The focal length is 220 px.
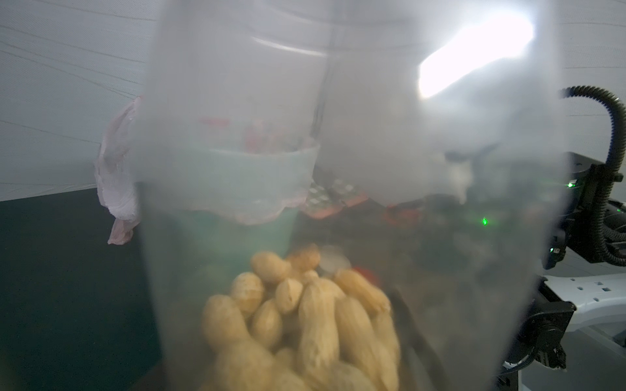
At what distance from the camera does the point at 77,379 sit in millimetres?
243

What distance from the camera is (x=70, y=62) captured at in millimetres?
391

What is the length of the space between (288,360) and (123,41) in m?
0.597

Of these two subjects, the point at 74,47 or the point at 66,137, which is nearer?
the point at 74,47

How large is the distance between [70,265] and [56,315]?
83 mm

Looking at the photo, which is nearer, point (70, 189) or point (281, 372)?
point (281, 372)

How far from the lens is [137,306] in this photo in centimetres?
31.9

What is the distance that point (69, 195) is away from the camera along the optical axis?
18.04 inches

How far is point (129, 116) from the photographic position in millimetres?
231

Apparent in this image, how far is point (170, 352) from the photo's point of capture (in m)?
0.075

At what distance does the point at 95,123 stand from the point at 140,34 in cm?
19.5

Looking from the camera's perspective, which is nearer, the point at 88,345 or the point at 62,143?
the point at 88,345

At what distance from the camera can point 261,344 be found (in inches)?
2.69

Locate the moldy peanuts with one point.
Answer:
[305,321]

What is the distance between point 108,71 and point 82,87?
53 mm

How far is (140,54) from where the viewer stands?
17.81 inches

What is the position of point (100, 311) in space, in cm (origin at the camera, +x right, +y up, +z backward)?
(-28.8, -15.9, -30.2)

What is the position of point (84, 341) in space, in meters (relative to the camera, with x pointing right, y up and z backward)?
(-0.278, -0.178, -0.271)
